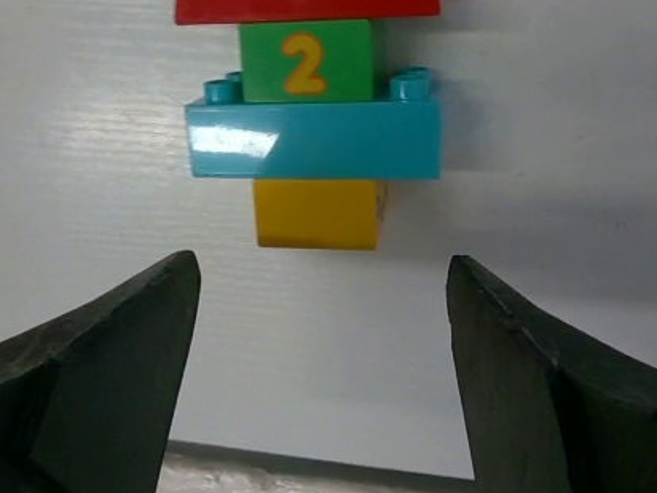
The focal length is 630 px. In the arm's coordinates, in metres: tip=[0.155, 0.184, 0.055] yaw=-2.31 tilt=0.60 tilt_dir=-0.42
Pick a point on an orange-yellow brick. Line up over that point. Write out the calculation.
Orange-yellow brick: at (300, 212)
Spot straight below the gripper: (332, 250)
Gap right in the picture ≈ -0.009 m
Gap up in the picture ≈ 0.010 m
Picture right, in the arm's axes = (cos(yaw), sin(yaw)) = (cos(-2.31), sin(-2.31)) = (-0.674, -0.739)
Picture up, in the arm's axes = (-sin(yaw), cos(yaw)) = (0.739, -0.674)
Move = gap right × picture right + gap up × picture up = -0.009 × (-0.674, -0.739) + 0.010 × (0.739, -0.674) = (0.013, 0.000) m
Target = tip + move = (0.155, 0.184) + (0.013, 0.000) = (0.168, 0.184) m
Distance to move = √(0.013² + 0.000²) = 0.013 m
Already lined up (within 0.02 m)? 0.013 < 0.02, so yes
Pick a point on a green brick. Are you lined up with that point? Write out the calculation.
Green brick: at (306, 61)
Spot straight below the gripper: (332, 250)
Gap right in the picture ≈ -0.006 m
Gap up in the picture ≈ 0.048 m
Picture right, in the arm's axes = (cos(yaw), sin(yaw)) = (cos(-2.31), sin(-2.31)) = (-0.674, -0.739)
Picture up, in the arm's axes = (-sin(yaw), cos(yaw)) = (0.739, -0.674)
Move = gap right × picture right + gap up × picture up = -0.006 × (-0.674, -0.739) + 0.048 × (0.739, -0.674) = (0.040, -0.028) m
Target = tip + move = (0.155, 0.184) + (0.040, -0.028) = (0.195, 0.156) m
Distance to move = √(0.040² + (-0.028)²) = 0.049 m
Lined up (within 0.02 m)? 0.049 ≥ 0.02, so no
